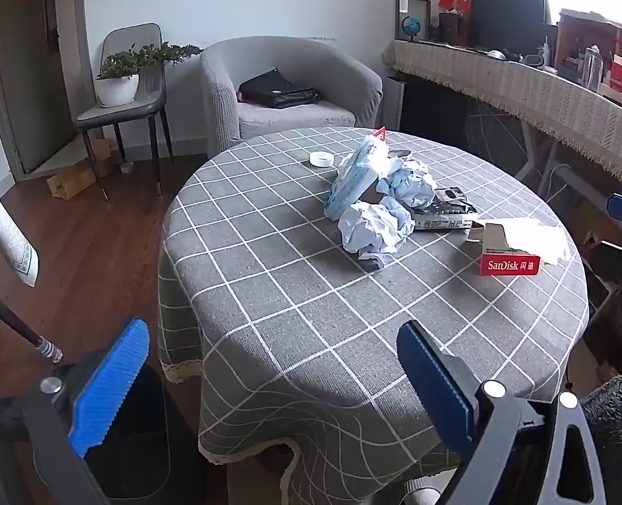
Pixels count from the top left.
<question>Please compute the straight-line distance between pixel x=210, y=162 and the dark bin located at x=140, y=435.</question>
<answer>Best guess: 58.2 centimetres.</answer>
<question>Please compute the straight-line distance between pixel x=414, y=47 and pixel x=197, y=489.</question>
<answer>Best guess: 188.9 centimetres.</answer>
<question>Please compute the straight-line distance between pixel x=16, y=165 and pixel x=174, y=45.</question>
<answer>Best guess: 152.4 centimetres.</answer>
